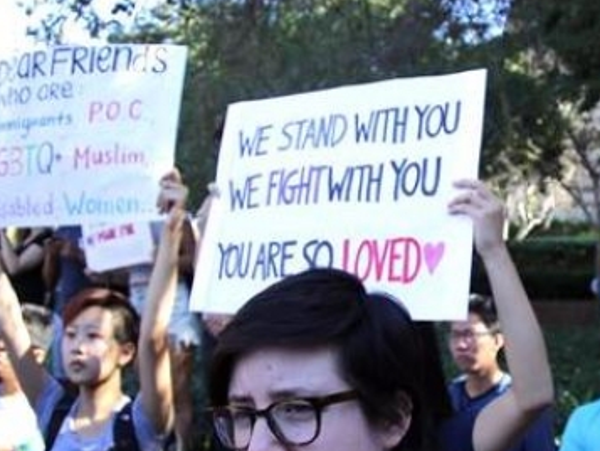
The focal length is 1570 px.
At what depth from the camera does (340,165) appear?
4631 mm

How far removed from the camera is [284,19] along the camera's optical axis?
13.7 m

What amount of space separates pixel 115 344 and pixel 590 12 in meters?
9.16

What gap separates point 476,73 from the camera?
4.06 m

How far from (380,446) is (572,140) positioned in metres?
31.6

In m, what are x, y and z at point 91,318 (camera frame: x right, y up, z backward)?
(-0.64, -0.29, -4.91)

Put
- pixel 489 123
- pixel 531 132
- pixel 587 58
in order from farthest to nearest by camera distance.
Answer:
pixel 531 132, pixel 489 123, pixel 587 58

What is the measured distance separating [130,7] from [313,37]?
8.20 feet

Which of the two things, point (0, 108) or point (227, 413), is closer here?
point (227, 413)

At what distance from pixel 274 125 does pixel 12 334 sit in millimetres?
1042

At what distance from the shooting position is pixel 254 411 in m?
2.14

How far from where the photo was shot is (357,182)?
4.53 metres

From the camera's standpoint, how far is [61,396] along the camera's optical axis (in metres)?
5.08

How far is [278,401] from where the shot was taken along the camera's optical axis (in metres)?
2.14

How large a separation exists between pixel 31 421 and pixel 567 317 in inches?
882

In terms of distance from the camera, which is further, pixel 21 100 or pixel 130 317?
pixel 21 100

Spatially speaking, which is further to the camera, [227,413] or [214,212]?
[214,212]

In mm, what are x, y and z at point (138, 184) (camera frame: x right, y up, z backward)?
(-572, 146, -5679)

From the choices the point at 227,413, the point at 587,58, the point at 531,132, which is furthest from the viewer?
the point at 531,132

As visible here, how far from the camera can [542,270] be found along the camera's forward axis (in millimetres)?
34301

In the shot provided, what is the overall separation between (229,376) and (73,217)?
3.65 m

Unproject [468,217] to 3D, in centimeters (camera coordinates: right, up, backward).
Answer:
(43, 2, -398)

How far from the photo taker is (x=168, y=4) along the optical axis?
40.1 feet
